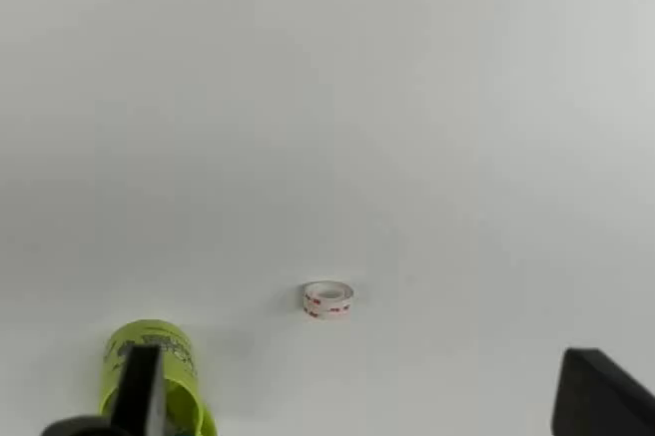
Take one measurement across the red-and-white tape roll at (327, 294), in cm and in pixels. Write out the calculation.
Actual size ≈ 4.3 cm
Opposite edges: (303, 299), (352, 299)
Size in the image = 352 − 303 = 49 px
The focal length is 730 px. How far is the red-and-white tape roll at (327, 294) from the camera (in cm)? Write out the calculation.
Depth = focal length × actual size ÷ size in the image = 730 × 4.3 ÷ 49 = 64.1 cm
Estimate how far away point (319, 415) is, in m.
0.729
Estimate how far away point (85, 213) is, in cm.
61.2
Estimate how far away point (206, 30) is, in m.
0.559
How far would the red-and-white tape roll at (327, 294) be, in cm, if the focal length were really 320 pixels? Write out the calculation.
Depth = focal length × actual size ÷ size in the image = 320 × 4.3 ÷ 49 = 28.1 cm
